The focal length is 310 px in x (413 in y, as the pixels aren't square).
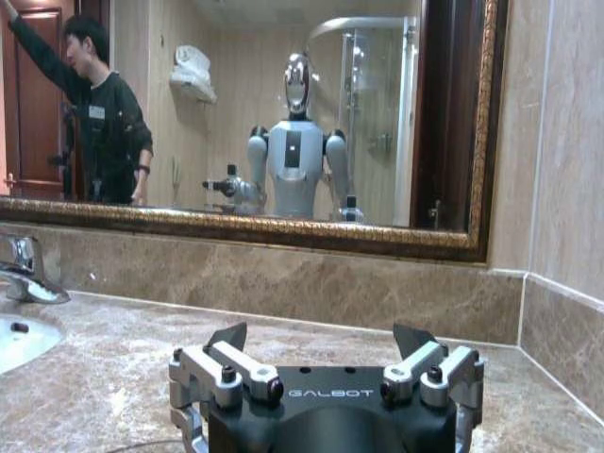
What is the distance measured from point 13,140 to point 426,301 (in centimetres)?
274.6

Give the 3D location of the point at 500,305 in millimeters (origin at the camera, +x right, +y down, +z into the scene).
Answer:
(420, 116, 651)

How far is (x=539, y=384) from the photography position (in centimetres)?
51.9

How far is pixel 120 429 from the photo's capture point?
0.364 m

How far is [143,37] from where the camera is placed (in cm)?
212.7

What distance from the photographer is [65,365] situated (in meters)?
0.490

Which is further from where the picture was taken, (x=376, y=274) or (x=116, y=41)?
(x=116, y=41)

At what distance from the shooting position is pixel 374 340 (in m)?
0.652

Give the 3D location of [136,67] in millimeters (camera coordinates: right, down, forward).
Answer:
(-1179, -871, 2135)

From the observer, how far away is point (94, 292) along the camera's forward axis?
79.5 cm

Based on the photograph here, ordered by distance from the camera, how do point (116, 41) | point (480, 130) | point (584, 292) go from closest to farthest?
point (584, 292) < point (480, 130) < point (116, 41)

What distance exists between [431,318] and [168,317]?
589 millimetres

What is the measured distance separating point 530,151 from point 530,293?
0.735ft

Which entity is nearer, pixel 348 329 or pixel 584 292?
pixel 584 292

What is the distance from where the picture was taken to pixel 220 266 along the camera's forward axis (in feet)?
2.435

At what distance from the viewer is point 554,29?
612 millimetres

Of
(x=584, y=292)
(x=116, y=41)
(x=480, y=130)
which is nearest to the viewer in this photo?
(x=584, y=292)

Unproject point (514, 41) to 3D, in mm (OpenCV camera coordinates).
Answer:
(441, -302, 636)

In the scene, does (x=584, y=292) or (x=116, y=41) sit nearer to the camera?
(x=584, y=292)

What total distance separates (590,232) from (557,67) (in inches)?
10.62

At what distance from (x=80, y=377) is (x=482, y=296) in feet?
2.477

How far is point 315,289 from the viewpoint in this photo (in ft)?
2.329

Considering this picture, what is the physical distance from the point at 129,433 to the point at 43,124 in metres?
2.408
